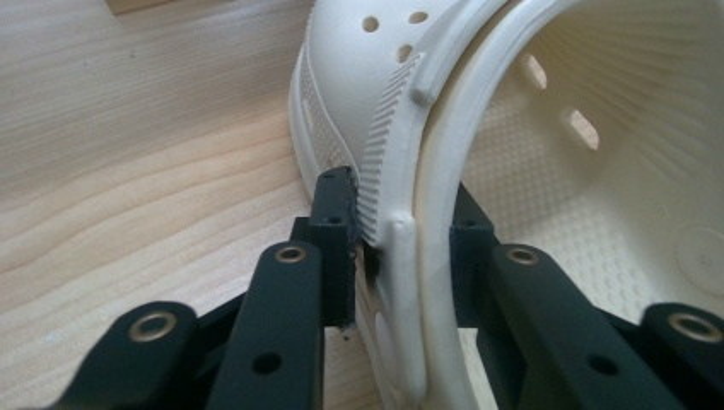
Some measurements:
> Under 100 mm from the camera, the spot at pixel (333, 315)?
yes
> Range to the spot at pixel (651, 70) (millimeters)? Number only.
120
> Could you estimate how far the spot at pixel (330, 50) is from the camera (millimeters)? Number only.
111
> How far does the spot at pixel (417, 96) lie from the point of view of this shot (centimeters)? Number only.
7.7
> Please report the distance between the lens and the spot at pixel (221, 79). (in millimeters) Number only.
187
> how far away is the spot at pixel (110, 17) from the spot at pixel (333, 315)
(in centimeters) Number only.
22.5
